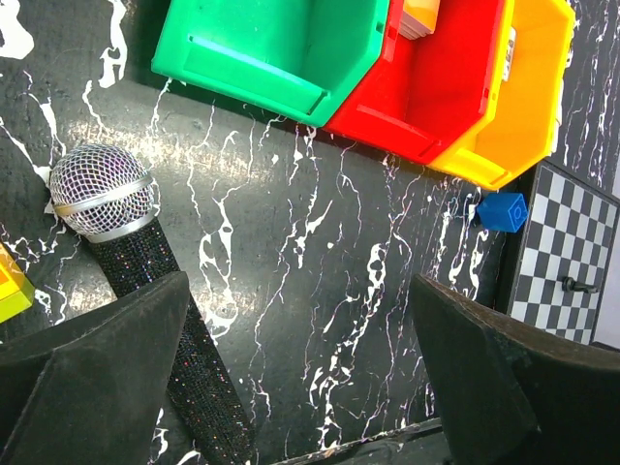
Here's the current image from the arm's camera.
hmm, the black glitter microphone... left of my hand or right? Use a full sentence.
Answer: The side of the gripper that the black glitter microphone is on is the left.
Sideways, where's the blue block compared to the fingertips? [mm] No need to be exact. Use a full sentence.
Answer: Taken left-right from the claw, the blue block is located 222mm right.
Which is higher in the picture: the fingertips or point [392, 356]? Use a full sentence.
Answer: In the picture, the fingertips appear higher than point [392, 356].
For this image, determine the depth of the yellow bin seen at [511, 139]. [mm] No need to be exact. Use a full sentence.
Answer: Seen from the camera, the yellow bin seen at [511, 139] lies at a depth of 396mm.
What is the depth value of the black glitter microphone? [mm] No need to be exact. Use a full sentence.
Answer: In this image, the depth of the black glitter microphone is roughly 185mm.
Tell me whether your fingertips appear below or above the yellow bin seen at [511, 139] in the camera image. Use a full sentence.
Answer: In the camera image, the fingertips are below the yellow bin seen at [511, 139].
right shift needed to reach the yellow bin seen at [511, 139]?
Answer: Yes
